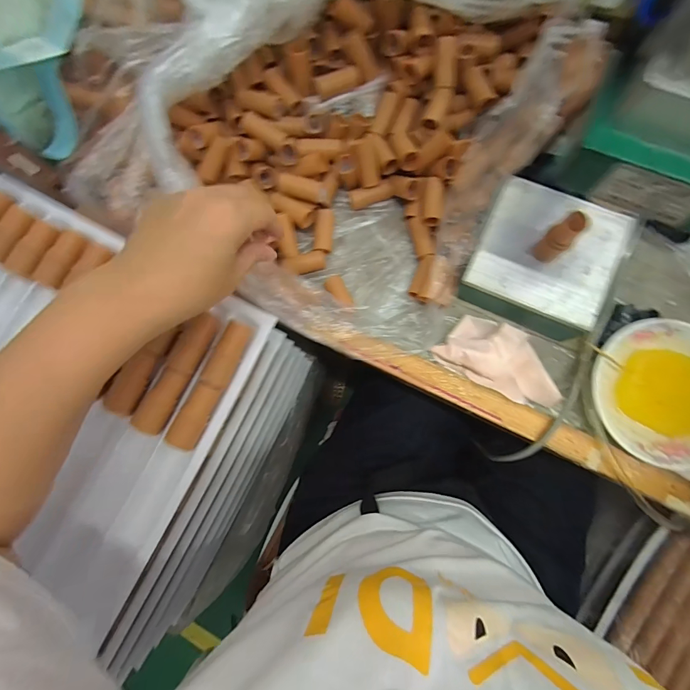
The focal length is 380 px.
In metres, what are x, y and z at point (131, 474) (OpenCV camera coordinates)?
(-0.180, 0.109, 0.319)

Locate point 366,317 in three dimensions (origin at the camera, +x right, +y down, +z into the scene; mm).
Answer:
(22, -29, 400)

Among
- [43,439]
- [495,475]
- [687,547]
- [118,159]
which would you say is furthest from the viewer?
[687,547]

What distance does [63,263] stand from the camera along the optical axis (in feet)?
1.098

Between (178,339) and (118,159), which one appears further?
(118,159)

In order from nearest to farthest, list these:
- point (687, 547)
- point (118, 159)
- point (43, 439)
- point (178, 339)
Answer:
point (43, 439), point (178, 339), point (118, 159), point (687, 547)

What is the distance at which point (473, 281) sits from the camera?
0.359 m

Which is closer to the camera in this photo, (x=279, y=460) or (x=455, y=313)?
(x=455, y=313)

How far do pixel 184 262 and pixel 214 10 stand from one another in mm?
253

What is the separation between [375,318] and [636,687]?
313 mm

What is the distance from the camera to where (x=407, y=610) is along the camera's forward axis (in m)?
0.202

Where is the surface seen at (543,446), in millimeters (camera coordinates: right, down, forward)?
(187, 96, 357)

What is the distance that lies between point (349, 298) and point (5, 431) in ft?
0.952

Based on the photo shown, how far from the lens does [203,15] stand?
0.322m

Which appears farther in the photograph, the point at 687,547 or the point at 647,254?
the point at 687,547

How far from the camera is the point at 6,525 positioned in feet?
0.763

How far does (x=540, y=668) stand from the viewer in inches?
7.90

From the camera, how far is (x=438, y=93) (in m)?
0.389

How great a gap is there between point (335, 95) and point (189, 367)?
323mm

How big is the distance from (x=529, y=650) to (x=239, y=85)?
0.548 m

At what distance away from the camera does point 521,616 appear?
0.235m

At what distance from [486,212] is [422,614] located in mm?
338

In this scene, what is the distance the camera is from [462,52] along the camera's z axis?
382 millimetres
